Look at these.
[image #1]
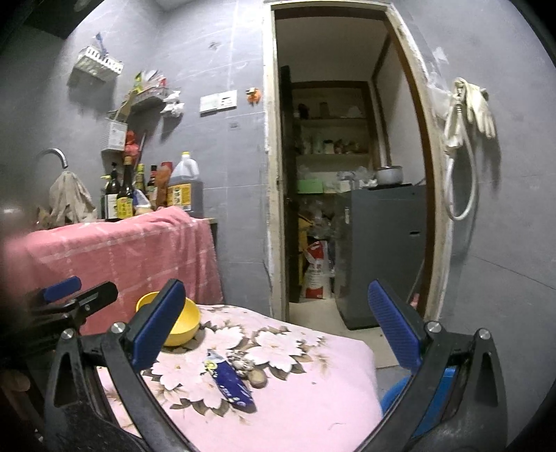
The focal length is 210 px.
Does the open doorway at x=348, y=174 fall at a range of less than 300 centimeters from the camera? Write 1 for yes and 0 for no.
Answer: 1
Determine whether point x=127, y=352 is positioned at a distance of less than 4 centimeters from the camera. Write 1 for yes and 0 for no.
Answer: 0
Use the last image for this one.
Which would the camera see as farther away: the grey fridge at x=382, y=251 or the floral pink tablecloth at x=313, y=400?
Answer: the grey fridge
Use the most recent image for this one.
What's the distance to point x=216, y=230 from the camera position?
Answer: 82.6 centimeters
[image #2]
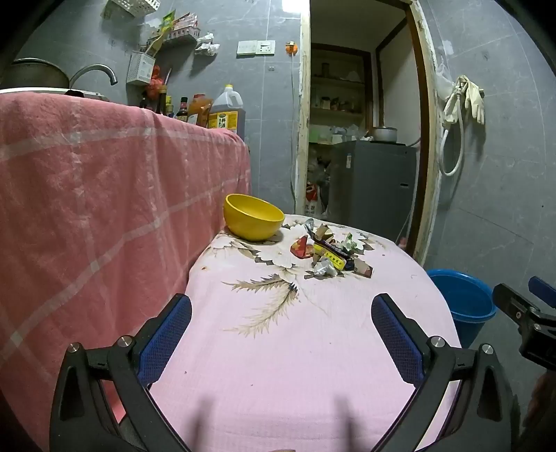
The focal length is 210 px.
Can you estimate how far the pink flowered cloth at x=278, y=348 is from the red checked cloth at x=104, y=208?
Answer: 21.5 centimeters
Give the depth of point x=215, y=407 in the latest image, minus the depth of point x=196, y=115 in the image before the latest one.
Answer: -68.5 centimeters
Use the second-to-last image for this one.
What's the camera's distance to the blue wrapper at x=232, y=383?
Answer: 26.1 centimeters
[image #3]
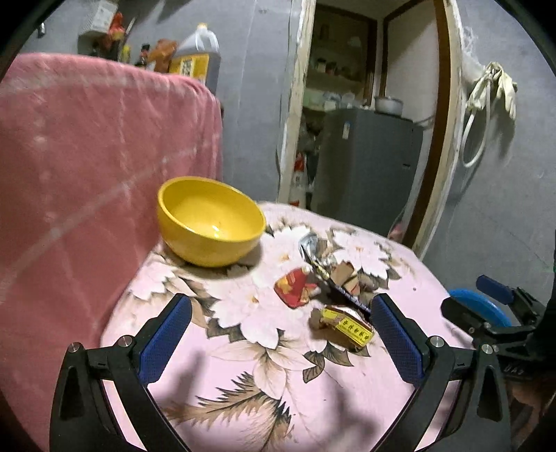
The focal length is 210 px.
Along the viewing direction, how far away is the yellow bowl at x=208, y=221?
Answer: 30.3 centimeters
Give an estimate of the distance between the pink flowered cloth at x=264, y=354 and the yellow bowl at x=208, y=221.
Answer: 20.9 centimeters
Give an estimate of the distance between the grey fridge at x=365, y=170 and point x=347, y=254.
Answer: 90.4 centimeters
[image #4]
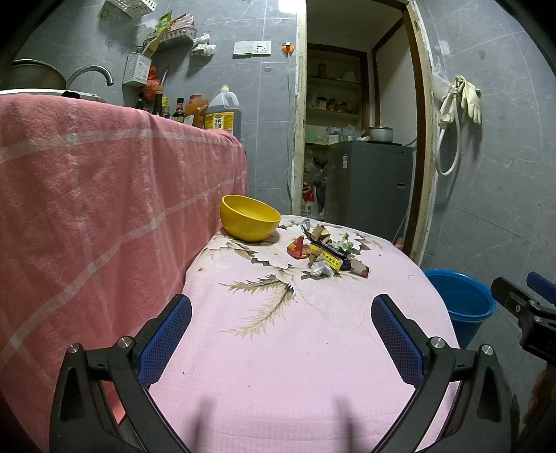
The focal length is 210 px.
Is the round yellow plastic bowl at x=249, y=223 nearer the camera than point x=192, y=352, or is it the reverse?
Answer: point x=192, y=352
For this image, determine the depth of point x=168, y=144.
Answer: 23.3 centimeters
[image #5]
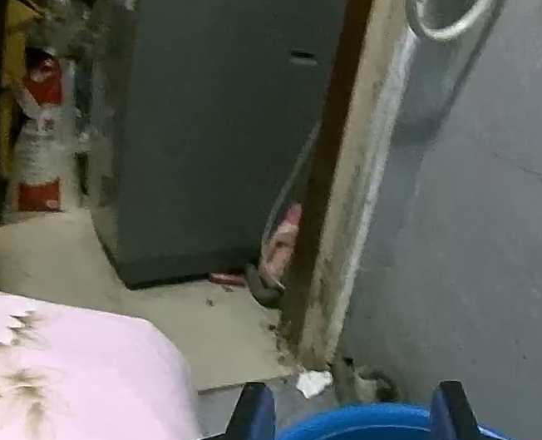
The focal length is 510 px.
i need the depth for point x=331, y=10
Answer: 112.7 centimeters
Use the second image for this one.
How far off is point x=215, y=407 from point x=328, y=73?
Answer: 248.8 centimeters
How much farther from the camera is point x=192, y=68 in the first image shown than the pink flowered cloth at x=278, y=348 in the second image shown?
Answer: 60.2 centimeters
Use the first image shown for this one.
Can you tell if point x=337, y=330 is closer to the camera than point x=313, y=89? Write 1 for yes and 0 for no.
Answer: 1
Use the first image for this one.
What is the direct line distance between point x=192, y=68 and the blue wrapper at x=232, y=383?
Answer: 119.4 centimeters
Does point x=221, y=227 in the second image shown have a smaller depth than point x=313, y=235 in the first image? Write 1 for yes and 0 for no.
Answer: 1
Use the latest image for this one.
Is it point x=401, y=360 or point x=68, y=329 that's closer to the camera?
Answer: point x=68, y=329
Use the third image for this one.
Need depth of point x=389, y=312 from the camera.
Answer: 8.6 centimeters
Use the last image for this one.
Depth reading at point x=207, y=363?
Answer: 104.7 centimeters
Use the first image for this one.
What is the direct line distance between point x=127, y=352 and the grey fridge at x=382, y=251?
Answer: 120.0 centimeters
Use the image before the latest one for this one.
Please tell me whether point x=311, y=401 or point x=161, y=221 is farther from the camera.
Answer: point x=161, y=221
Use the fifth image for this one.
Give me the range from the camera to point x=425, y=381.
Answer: 90.6 centimeters
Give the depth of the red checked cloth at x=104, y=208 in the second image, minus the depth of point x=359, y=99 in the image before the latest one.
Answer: -167.3 centimeters
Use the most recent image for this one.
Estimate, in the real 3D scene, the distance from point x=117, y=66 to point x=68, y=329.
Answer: 89.9 centimeters
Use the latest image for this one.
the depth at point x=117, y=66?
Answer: 109.9 centimeters
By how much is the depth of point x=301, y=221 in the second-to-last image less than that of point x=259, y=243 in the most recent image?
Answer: 75.9 centimeters
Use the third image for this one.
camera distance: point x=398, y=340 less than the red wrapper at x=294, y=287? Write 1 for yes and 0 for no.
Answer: 1
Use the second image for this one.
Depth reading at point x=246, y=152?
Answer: 71.0 centimeters
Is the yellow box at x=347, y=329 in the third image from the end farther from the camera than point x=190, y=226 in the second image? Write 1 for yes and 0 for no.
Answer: 0
